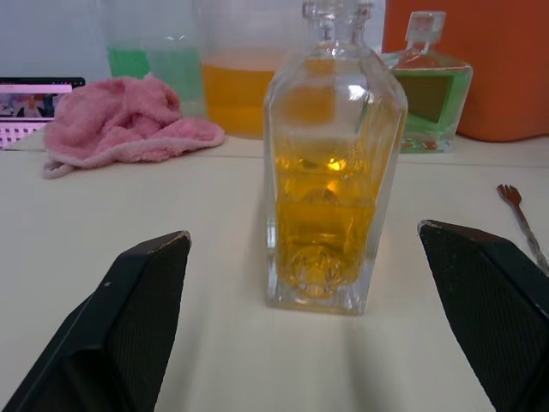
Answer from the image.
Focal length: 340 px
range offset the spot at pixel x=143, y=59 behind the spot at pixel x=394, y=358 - 26 cm
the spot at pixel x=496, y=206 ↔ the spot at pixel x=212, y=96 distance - 29 cm
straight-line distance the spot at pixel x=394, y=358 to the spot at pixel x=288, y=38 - 29 cm
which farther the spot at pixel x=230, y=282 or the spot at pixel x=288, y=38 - The spot at pixel x=288, y=38
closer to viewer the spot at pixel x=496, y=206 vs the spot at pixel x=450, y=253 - The spot at pixel x=450, y=253
